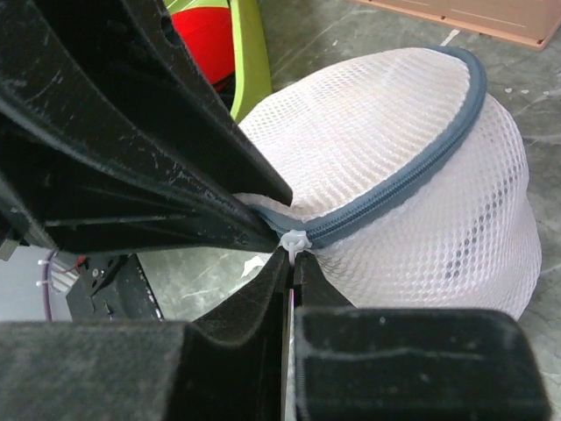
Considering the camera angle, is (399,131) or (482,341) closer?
(482,341)

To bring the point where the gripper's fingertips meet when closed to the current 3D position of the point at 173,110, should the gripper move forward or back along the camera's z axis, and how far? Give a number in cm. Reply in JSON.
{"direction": "back", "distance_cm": 2.7}

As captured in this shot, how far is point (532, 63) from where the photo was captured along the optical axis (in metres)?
0.255

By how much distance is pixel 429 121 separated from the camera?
0.474 ft

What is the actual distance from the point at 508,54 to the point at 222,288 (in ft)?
1.022

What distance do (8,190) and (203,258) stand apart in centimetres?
29.7

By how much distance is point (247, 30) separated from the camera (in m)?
0.353

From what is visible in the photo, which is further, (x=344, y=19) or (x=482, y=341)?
(x=344, y=19)

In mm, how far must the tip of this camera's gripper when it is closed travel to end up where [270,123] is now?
74

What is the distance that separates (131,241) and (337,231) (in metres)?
0.076

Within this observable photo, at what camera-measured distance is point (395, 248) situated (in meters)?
0.142

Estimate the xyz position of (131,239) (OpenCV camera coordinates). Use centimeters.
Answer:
(-5.5, 1.1, 14.6)

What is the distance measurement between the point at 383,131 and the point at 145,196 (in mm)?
93

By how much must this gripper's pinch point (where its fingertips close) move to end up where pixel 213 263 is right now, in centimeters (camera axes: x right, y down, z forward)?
(-7.2, 3.5, 23.6)

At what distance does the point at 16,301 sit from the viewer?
23.63 inches

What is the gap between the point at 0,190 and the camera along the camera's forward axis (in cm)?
11.0

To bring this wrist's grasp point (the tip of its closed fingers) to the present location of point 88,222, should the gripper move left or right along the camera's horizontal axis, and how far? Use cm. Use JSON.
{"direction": "left", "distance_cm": 6.9}

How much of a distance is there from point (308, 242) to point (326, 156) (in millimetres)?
43

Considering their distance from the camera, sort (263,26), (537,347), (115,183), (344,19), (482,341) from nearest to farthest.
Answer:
(482,341)
(115,183)
(537,347)
(344,19)
(263,26)

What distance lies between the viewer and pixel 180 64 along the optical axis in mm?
119

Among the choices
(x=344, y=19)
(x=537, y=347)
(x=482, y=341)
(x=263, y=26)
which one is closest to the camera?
(x=482, y=341)

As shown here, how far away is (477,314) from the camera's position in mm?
33

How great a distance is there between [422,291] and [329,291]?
7.0 centimetres

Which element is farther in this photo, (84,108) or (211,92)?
(211,92)

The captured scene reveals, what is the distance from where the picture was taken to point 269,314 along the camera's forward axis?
0.084 metres

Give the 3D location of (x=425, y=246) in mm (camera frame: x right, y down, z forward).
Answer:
(57, 14, 145)

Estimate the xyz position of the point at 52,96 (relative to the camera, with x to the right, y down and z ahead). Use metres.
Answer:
(-0.047, -0.024, 0.083)
